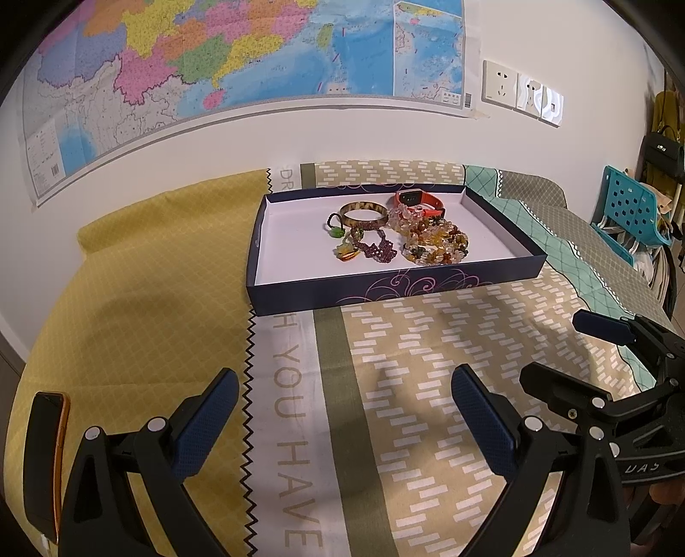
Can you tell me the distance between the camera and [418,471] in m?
0.119

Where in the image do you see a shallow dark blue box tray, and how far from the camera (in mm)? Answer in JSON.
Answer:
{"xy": [385, 291], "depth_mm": 211}

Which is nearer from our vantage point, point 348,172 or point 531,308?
point 531,308

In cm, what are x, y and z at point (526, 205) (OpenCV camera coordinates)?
(33.5, -16.6, 37.4)

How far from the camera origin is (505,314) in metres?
0.203

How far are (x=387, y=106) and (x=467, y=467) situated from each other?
46.0 cm

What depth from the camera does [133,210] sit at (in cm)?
33.3

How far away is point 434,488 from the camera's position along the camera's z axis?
11.0 centimetres

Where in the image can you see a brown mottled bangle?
[364,212]

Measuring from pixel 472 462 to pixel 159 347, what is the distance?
0.800 feet

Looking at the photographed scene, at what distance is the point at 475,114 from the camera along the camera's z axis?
35.2cm

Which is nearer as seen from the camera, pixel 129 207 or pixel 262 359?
pixel 262 359

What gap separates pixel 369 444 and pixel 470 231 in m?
0.280

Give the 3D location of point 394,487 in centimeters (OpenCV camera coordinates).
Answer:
(2.8, 10.4, 11.3)

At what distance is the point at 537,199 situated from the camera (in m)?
0.453

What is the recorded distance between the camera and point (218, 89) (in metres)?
0.269

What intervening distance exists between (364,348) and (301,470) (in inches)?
3.71

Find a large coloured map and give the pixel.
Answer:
(240, 52)

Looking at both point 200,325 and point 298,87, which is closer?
point 200,325

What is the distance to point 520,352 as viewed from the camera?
0.172 meters
